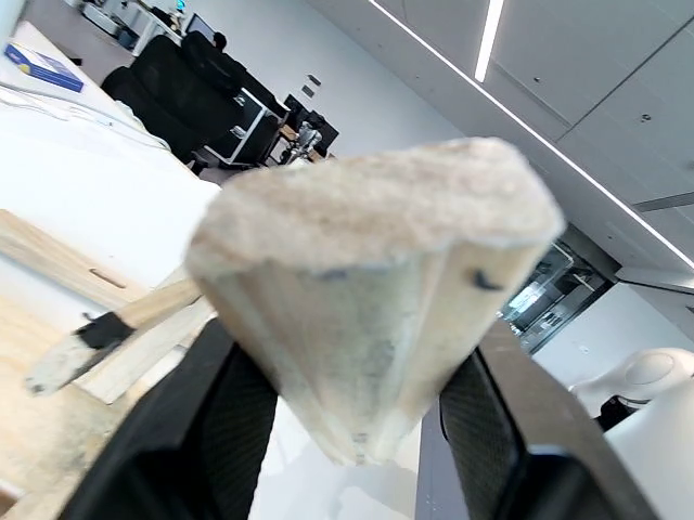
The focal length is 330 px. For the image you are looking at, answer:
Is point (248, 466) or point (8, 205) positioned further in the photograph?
point (8, 205)

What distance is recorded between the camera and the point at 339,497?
0.33 m

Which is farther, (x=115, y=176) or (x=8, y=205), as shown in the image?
(x=115, y=176)

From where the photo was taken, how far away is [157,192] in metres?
0.57

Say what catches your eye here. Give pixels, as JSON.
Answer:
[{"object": "strip light", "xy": [487, 41]}]

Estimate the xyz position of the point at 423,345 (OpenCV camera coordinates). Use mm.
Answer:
(13, 11, 59)

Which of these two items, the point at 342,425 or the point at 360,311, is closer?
the point at 360,311

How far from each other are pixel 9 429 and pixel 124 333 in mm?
138

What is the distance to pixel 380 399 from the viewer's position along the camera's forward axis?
2.88 inches

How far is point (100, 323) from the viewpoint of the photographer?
127mm

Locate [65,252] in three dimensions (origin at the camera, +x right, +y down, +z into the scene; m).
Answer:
(-0.282, -0.030, 0.321)

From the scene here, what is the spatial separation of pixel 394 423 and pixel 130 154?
0.73 m

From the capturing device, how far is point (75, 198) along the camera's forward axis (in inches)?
15.82

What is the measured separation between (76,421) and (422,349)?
259mm

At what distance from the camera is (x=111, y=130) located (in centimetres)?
63.2

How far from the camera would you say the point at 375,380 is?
6.6cm

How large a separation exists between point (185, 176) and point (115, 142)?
134 millimetres

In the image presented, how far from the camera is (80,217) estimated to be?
38.2 cm
